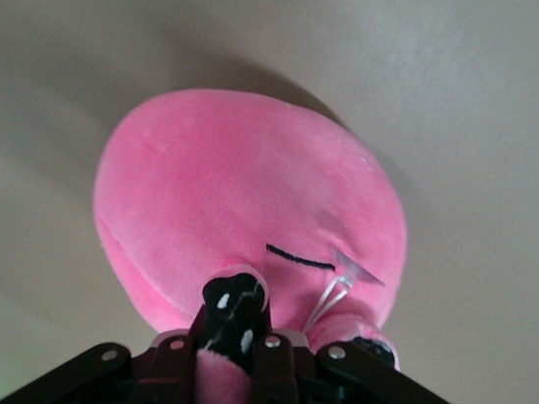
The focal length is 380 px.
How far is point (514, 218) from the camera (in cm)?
28.1
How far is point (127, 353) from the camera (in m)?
0.113
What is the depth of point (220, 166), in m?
0.206
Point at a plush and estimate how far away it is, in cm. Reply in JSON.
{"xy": [237, 201], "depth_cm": 19.1}
